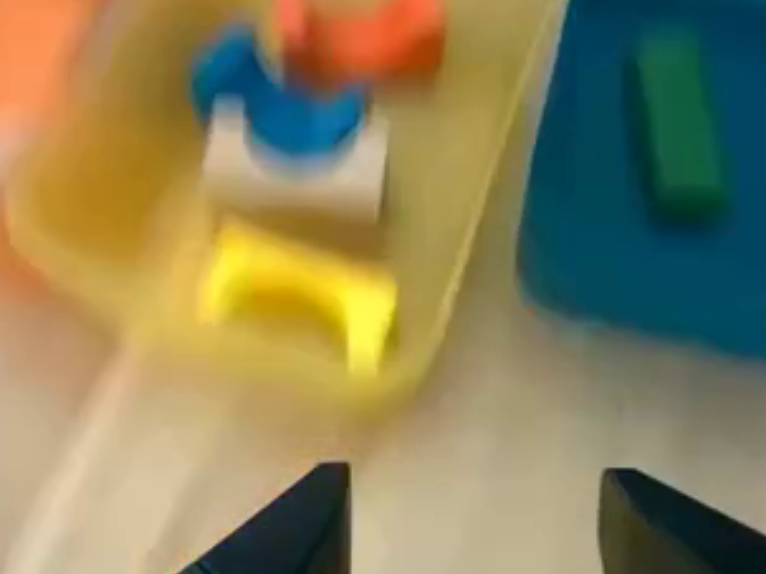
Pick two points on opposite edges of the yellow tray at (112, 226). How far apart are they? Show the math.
Actual size ≈ 14.3 cm
Opposite edges: (108, 27), (495, 171)
Apparent size = √((495 - 108)² + (171 - 27)²) = 413 px
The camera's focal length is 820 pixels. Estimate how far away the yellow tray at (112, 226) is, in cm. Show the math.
Depth = focal length · actual size / apparent size = 820 · 14.3 / 413 = 28.4 cm
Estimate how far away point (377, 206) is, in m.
0.275
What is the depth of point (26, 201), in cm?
23.2
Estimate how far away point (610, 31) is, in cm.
33.5
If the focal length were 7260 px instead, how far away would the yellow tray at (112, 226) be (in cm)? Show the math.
Depth = focal length · actual size / apparent size = 7260 · 14.3 / 413 = 251.4 cm
